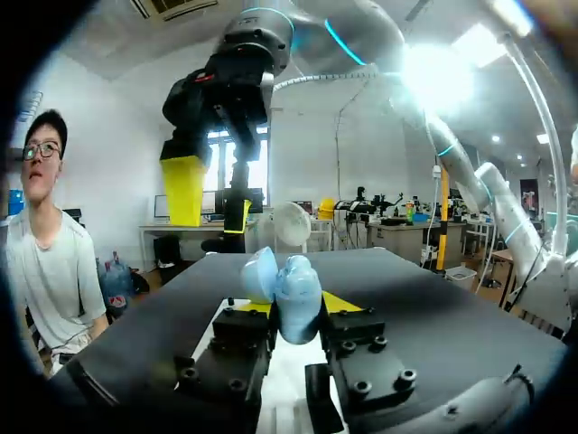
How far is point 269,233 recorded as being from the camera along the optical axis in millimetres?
2684

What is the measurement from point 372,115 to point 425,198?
166.6cm

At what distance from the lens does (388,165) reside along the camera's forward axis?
2.696 metres

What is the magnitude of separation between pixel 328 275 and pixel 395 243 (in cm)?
118.9

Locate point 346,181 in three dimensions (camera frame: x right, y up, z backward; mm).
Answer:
(732, 596, -2745)

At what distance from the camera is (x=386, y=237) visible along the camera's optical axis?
147.9 cm

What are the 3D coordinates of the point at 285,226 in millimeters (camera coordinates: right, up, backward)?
(-85, -39, -1400)

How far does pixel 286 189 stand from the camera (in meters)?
2.778

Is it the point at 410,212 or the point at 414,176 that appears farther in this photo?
the point at 414,176

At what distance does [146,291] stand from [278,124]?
2.974 m

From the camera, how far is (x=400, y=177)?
270.0 centimetres

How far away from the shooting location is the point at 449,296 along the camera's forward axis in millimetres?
263

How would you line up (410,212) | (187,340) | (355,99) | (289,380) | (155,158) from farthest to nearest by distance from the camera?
(355,99) > (155,158) > (410,212) > (187,340) > (289,380)

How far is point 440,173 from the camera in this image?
0.785 m

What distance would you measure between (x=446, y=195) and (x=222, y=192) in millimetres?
2446

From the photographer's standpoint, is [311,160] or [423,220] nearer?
[423,220]

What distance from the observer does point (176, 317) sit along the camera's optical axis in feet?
0.784

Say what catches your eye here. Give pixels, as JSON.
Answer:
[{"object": "pale blue earbud case", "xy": [287, 293]}]
